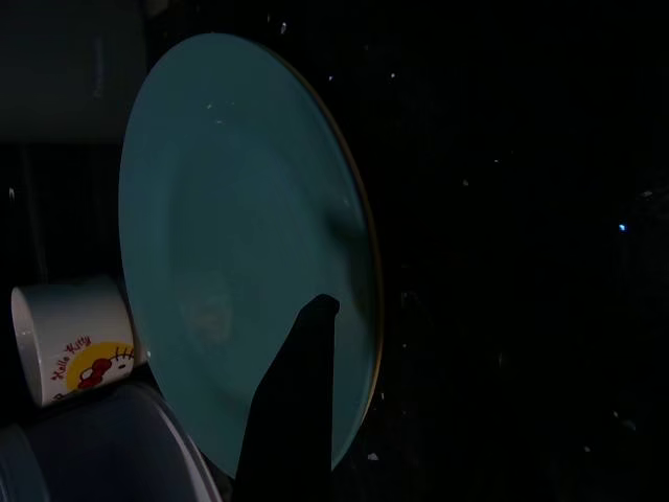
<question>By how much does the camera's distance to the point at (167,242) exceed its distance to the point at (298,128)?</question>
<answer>~0.097 m.</answer>
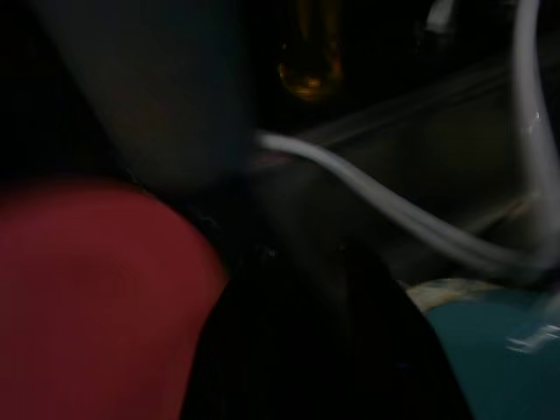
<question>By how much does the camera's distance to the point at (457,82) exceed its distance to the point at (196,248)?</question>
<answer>~0.139 m.</answer>
